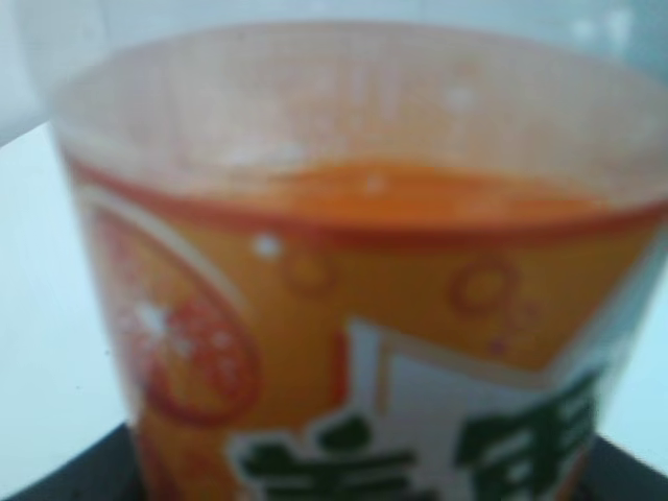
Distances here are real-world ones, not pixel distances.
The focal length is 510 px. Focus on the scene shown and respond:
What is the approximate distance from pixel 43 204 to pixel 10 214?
2.0cm

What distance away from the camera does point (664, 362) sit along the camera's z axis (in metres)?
0.23

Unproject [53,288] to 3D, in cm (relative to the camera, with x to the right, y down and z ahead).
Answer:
(-14.9, 2.9, 27.5)

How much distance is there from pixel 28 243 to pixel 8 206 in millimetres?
62

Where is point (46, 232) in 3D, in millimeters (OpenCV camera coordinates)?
(-181, -1, 325)

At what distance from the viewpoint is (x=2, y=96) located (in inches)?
19.04

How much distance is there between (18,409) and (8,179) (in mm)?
249

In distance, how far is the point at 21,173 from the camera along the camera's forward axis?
40.0 cm

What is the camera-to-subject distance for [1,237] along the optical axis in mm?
321

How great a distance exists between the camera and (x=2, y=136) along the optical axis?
486 mm

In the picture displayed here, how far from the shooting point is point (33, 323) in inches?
9.91

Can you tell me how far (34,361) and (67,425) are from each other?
46 millimetres

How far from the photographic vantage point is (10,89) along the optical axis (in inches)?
19.03

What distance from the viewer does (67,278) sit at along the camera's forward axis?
283 millimetres
